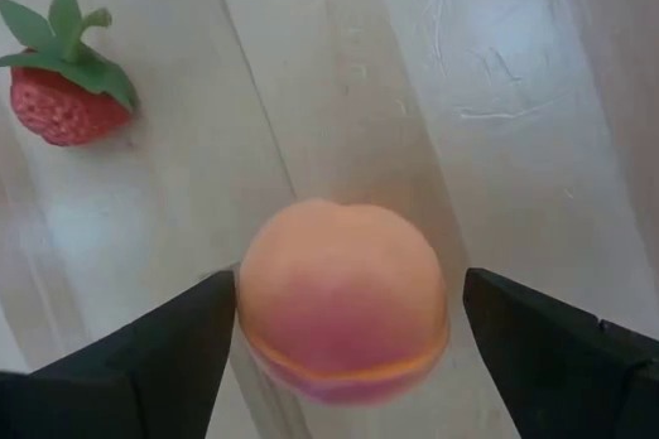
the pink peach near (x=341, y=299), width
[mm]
50 mm, roughly.
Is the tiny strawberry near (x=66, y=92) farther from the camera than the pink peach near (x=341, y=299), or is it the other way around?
The tiny strawberry is the more distant one.
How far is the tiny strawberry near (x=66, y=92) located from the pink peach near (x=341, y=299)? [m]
About 0.094 m.
